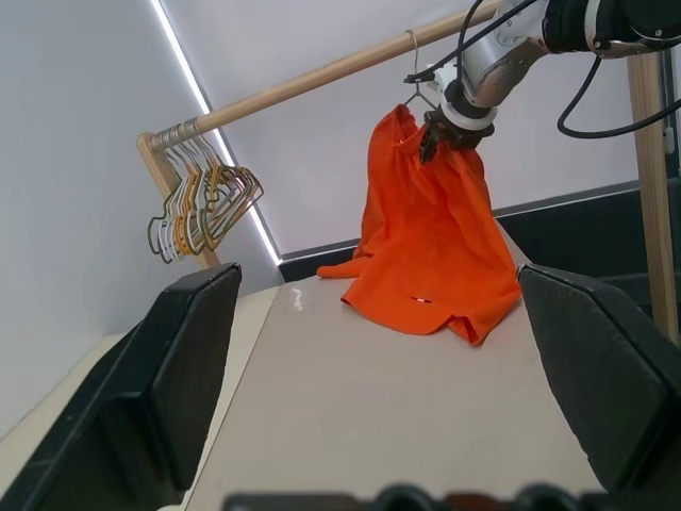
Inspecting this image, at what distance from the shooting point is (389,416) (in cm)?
37.8

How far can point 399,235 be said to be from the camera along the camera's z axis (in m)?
0.645

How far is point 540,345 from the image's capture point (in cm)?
9.4

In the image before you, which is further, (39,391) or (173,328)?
(39,391)

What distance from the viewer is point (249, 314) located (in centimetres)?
68.8

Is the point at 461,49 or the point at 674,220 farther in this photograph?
the point at 674,220

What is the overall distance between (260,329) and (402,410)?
303 mm

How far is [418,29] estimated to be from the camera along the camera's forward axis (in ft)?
1.822

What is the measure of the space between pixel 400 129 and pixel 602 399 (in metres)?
0.587

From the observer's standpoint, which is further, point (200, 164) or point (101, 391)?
point (200, 164)

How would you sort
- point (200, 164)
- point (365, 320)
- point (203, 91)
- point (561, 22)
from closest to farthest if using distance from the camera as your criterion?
point (561, 22), point (365, 320), point (200, 164), point (203, 91)

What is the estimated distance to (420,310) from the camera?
50.8cm

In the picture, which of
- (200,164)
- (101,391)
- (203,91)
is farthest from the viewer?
(203,91)

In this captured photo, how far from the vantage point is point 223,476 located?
37.5cm

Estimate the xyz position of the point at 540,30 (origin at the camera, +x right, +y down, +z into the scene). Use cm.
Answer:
(17.8, -20.0, 36.7)

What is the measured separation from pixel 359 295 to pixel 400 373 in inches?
6.59

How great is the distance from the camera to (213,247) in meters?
0.647

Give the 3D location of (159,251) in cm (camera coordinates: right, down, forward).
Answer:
(-27.9, -0.8, 65.5)

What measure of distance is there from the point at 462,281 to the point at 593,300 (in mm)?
462

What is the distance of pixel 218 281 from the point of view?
0.292 feet

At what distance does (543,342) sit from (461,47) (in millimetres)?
413

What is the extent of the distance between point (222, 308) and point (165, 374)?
27 millimetres

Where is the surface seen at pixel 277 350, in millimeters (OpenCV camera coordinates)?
(-79, 123, 549)
